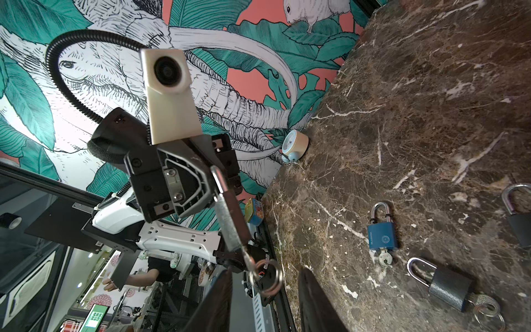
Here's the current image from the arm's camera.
**Suppose the picture were reflected as in a mirror. Where would the gripper sit relative to the blue padlock, right or left?**
right

**In a copy of this image mirrored left-to-right, is the blue padlock to the right or left of the small key at pixel (482, 300)?**
right

**If the picture were flipped upside down, would the blue padlock be above the small key at pixel (482, 300)?**
no

**If y increases upward from the bottom of the image, is the y of the blue padlock minus the y of the small key at pixel (482, 300) positive or negative?**
positive

